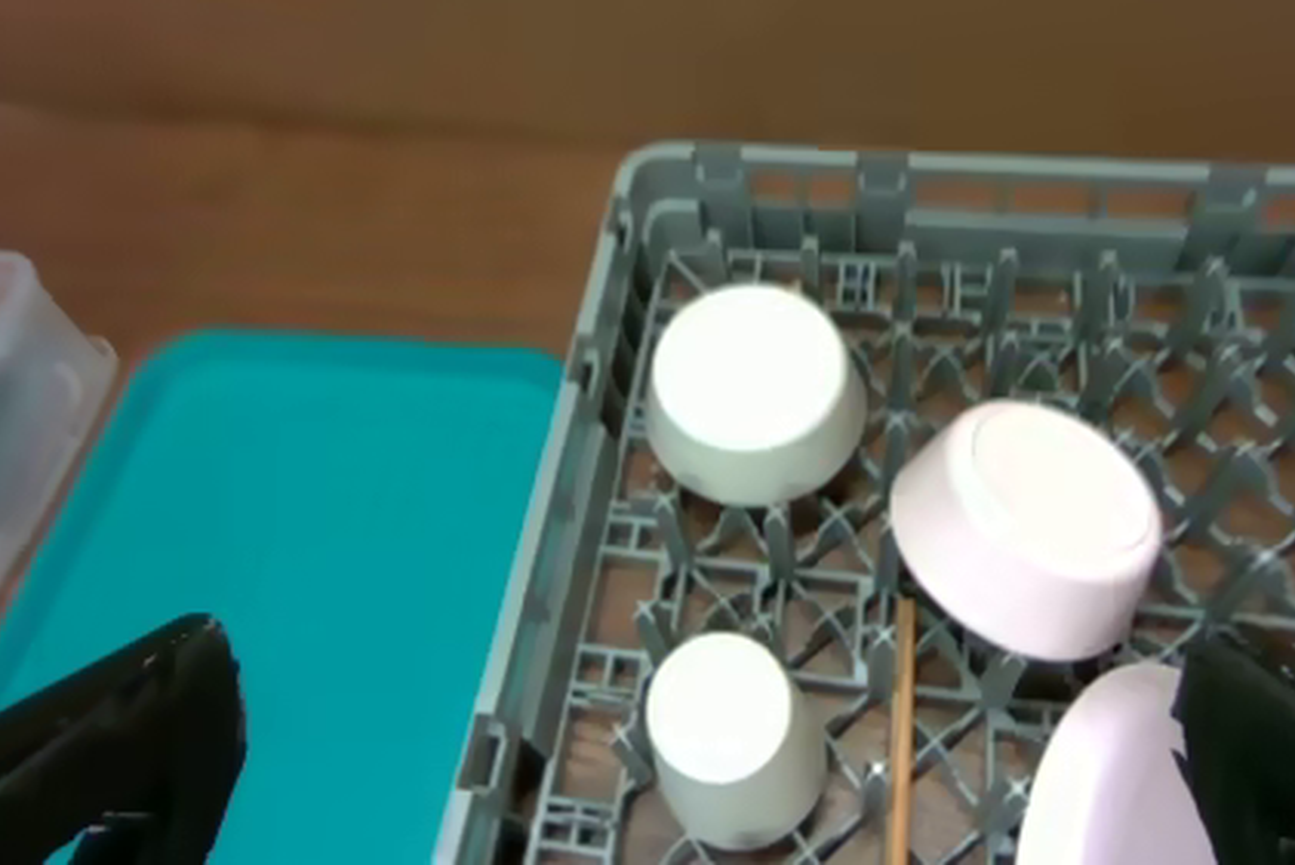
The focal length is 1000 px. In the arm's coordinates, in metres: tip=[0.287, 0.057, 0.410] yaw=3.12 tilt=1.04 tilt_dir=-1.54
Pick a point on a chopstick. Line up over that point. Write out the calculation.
Chopstick: at (899, 820)
Spot straight below the gripper: below the picture
Error right in the picture ≈ 0.045 m
Error up in the picture ≈ 0.041 m
Picture right, in the arm's axes = (cos(yaw), sin(yaw)) = (cos(3.12), sin(3.12)) = (-1.000, 0.022)
Picture up, in the arm's axes = (-sin(yaw), cos(yaw)) = (-0.022, -1.000)
Move = error right × picture right + error up × picture up = 0.045 × (-1.000, 0.022) + 0.041 × (-0.022, -1.000) = (-0.046, -0.040) m
Target = tip + move = (0.287, 0.057) + (-0.046, -0.040) = (0.241, 0.017) m
Distance to move = √((-0.046)² + (-0.040)²) = 0.061 m
Lined up to begin with (within 0.02 m)? 0.061 ≥ 0.02, so no
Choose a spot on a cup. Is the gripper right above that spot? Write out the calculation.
Cup: at (1022, 506)
Spot straight below the gripper: below the picture
Error right in the picture ≈ 0.099 m
Error up in the picture ≈ 0.144 m
Picture right, in the arm's axes = (cos(yaw), sin(yaw)) = (cos(3.12), sin(3.12)) = (-1.000, 0.022)
Picture up, in the arm's axes = (-sin(yaw), cos(yaw)) = (-0.022, -1.000)
Move = error right × picture right + error up × picture up = 0.099 × (-1.000, 0.022) + 0.144 × (-0.022, -1.000) = (-0.102, -0.142) m
Target = tip + move = (0.287, 0.057) + (-0.102, -0.142) = (0.185, -0.085) m
Distance to move = √((-0.102)² + (-0.142)²) = 0.175 m
Lined up (within 0.02 m)? 0.175 ≥ 0.02, so no
